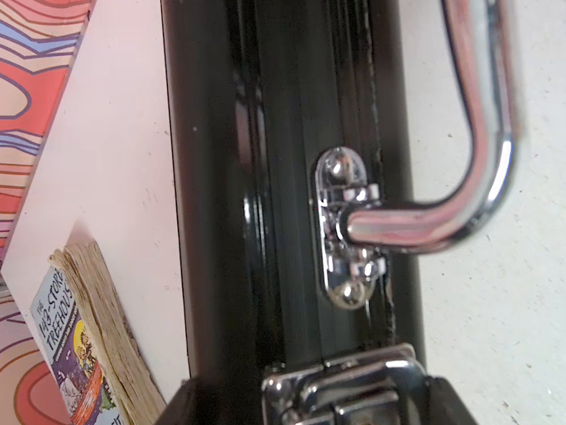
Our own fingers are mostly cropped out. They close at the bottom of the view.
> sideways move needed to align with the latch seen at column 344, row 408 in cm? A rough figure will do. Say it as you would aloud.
right by one centimetre
